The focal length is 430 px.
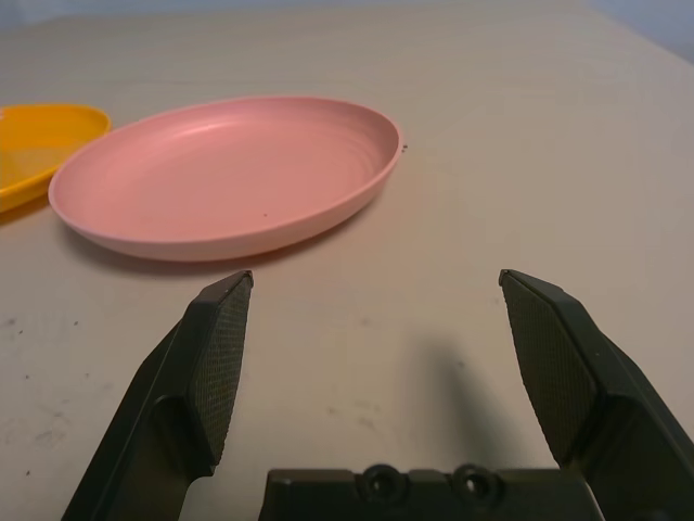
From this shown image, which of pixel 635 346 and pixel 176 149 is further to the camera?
pixel 176 149

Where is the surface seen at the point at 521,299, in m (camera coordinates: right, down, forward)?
(0.048, 0.010, 0.112)

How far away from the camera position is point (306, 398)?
0.15 meters

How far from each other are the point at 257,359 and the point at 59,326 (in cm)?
9.0

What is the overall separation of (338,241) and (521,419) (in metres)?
0.12

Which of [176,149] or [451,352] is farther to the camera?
[176,149]

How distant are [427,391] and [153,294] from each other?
12.8 cm

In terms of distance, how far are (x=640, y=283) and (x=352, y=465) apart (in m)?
0.14

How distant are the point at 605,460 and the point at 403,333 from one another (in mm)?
94

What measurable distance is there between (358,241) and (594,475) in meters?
0.15

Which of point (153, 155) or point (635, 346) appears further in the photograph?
point (153, 155)

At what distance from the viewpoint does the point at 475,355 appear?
158 mm

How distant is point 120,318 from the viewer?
182mm

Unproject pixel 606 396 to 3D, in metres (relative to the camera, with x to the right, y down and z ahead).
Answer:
(0.047, 0.024, 0.075)

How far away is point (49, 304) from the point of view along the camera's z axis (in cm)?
19.1

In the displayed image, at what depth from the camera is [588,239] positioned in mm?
205

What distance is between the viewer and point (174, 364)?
3.31 inches

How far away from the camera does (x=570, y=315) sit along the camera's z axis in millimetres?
93

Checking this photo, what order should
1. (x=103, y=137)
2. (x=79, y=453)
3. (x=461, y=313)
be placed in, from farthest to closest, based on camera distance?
(x=103, y=137) → (x=461, y=313) → (x=79, y=453)

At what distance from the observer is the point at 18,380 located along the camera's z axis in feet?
0.52

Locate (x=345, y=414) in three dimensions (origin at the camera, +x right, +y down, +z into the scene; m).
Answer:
(0.001, 0.051, 0.142)

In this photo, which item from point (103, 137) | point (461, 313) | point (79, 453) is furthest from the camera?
point (103, 137)

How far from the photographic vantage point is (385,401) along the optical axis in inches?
5.74
